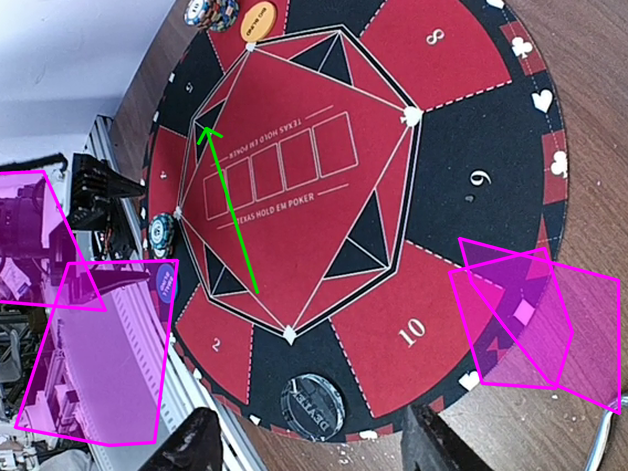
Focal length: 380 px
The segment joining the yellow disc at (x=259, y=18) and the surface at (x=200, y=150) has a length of 15.9 cm.
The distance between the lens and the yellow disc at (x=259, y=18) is 34.5 cm.
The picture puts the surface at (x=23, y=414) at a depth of 76.5 cm.
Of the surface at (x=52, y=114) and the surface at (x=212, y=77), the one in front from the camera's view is the surface at (x=212, y=77).
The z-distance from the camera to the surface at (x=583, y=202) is 18.7 cm.
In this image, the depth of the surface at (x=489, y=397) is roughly 21.8 cm.
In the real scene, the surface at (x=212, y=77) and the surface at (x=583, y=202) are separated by 37.8 cm, point to point.
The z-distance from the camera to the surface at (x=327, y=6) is 29.7 cm.
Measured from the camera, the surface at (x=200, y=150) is 39.6 cm away.
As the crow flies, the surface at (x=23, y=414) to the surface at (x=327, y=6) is 120.1 cm.
